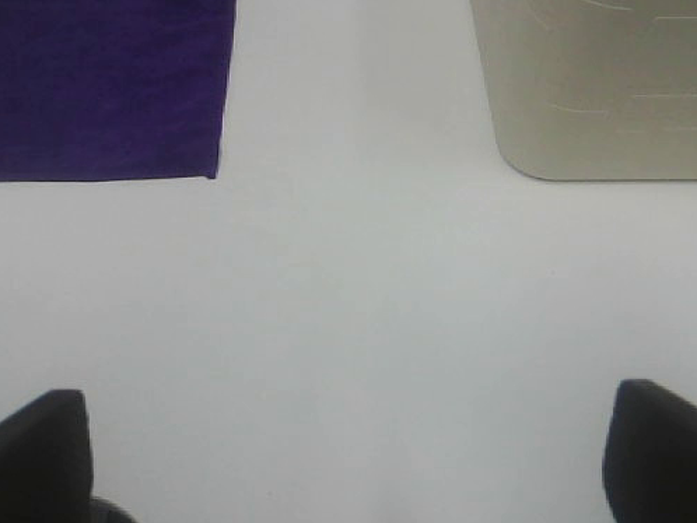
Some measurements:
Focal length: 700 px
**Question:** Camera-to-spot at pixel [512, 417] range? No need to be exact.
**Answer:** It's about 345 mm away.

**Question:** Is it the spot at pixel [105, 424] or the spot at pixel [363, 183] that's closer to the camera?
**Answer:** The spot at pixel [105, 424], I think.

**Question:** Quick one: how much further out is the spot at pixel [128, 48] than the spot at pixel [540, 126]? No need to be exact.
**Answer:** It's 86 mm deeper.

